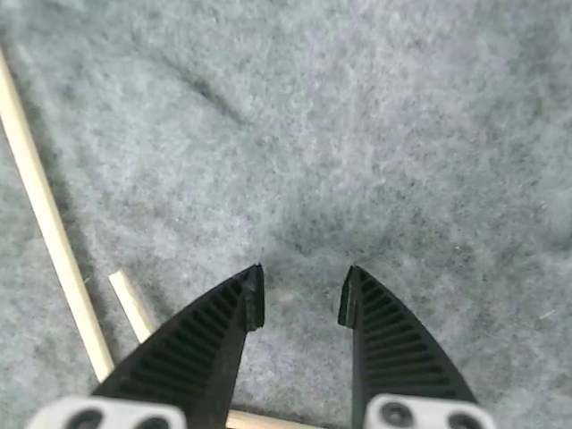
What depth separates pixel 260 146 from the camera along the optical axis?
12.1 cm

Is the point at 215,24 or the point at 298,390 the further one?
the point at 298,390

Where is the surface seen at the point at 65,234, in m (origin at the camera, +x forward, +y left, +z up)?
(0.125, 0.067, -0.007)

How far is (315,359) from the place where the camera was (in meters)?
0.138

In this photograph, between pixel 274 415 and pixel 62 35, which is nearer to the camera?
pixel 62 35

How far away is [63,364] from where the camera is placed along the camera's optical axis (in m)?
0.136

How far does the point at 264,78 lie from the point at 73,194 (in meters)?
0.067

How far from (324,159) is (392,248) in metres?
0.036

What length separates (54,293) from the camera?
0.130 m

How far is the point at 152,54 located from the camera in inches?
4.52

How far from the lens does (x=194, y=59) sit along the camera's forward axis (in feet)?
0.379

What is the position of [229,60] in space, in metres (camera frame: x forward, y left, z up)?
(0.116, 0.015, 0.043)

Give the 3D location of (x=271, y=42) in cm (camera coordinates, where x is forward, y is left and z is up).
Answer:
(11.5, 0.3, 4.8)

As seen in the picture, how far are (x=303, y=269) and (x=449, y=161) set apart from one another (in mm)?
56

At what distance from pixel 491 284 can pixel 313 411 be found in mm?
74

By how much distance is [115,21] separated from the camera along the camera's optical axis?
0.369 ft

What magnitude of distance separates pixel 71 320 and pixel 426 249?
0.117m

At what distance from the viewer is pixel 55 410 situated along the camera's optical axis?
0.223ft

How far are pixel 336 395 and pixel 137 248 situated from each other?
84mm

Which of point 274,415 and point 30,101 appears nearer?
point 30,101

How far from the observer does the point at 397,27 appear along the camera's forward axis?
115 millimetres
